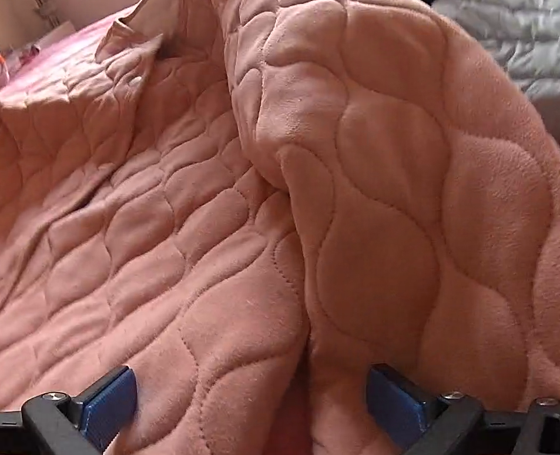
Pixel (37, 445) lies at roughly 7 cm from the camera.
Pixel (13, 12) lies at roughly 193 cm from the camera.
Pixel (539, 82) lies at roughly 18 cm from the camera.
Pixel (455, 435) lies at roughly 7 cm from the camera.
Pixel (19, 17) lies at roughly 195 cm from the camera.
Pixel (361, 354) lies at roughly 12 cm from the camera.
